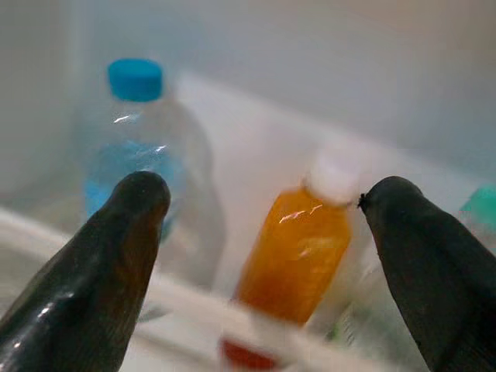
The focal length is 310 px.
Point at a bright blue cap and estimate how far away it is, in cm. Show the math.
Location: (135, 77)
Edge pixels: (109, 80), (161, 80)
Apparent size = 161 - 109 = 52 px
Physical size ≈ 2.9 cm
Distance = focal length × physical size / apparent size = 310 × 2.9 / 52 = 17.3 cm
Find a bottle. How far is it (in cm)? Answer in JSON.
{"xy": [305, 234], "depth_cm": 16.8}
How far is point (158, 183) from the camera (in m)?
0.093
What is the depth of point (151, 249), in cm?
8.3
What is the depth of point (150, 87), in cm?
17.6
